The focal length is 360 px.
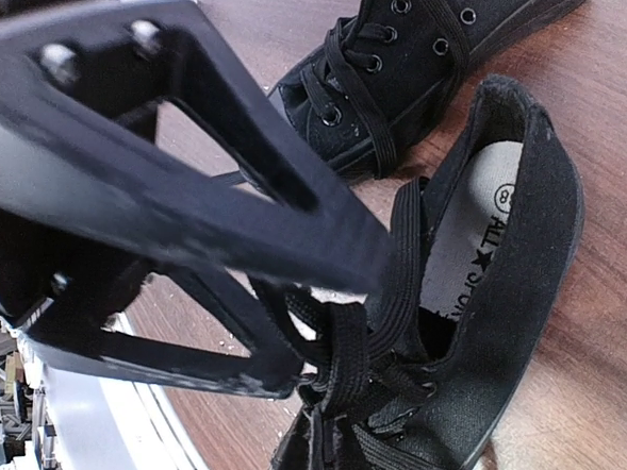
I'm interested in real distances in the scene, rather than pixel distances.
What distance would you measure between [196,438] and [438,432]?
0.768 feet

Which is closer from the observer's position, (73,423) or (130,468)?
(130,468)

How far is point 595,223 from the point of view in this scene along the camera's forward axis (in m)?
0.126

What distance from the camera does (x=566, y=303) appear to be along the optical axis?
0.428 ft

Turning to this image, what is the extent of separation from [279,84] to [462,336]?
0.556ft

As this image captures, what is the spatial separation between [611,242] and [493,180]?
0.214 feet

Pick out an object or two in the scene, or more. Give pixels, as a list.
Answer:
- laces [392, 297]

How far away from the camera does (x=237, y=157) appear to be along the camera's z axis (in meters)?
0.070

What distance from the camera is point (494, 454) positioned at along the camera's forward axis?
136 mm

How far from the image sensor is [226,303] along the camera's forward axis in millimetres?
98

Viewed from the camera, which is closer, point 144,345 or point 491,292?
point 144,345

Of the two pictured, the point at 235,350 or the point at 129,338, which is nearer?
the point at 129,338

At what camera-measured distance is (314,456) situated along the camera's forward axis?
6.8 cm

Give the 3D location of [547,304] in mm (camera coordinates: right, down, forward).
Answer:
(82, 25, 107)

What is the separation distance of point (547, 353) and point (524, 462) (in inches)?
2.15

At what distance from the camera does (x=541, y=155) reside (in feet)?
0.304

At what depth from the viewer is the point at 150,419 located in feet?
1.038

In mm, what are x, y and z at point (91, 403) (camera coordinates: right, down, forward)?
(-329, 250, 424)
